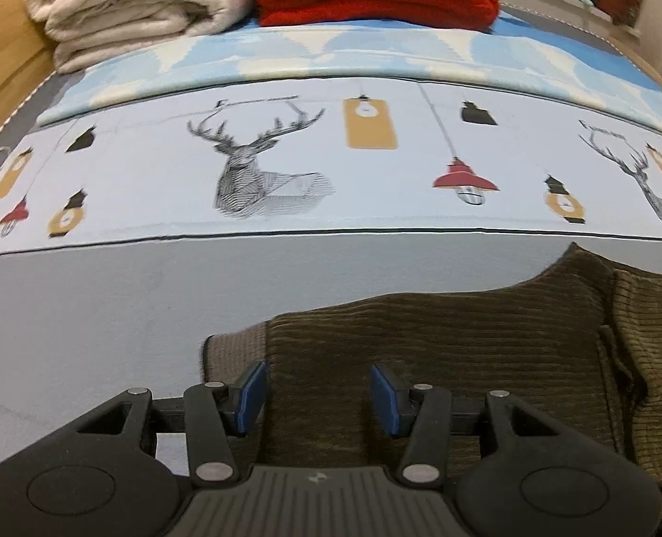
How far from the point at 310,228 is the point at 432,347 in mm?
161

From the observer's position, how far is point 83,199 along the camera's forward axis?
1.194ft

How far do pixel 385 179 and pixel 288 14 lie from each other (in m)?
0.563

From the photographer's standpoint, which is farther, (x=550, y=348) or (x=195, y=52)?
(x=195, y=52)

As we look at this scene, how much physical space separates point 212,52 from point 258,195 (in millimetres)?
449

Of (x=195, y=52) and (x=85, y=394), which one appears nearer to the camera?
(x=85, y=394)

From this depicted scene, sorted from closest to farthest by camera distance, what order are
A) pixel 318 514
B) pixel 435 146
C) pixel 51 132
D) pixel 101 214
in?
pixel 318 514 → pixel 101 214 → pixel 435 146 → pixel 51 132

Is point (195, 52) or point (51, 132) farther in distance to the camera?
point (195, 52)

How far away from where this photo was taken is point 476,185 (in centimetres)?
36.6

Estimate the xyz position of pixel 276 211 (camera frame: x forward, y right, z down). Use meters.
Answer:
(0.342, -0.054, -0.057)

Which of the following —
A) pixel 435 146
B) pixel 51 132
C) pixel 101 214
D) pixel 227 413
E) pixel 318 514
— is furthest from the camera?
pixel 51 132

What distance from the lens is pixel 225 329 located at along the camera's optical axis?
27.2 cm

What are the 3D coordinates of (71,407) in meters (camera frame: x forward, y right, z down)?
(0.225, -0.226, 0.119)

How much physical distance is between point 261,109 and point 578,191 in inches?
17.58

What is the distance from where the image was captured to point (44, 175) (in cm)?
40.1

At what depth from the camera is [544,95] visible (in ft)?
1.691

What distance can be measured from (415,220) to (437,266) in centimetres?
5.5

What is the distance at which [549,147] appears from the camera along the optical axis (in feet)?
1.374

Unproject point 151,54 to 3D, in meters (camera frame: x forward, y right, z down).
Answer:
(0.592, -0.388, -0.477)

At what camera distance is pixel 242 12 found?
614 millimetres

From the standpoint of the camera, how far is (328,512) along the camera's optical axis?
0.049m

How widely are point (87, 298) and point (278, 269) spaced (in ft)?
0.646

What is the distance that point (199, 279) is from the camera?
298 mm
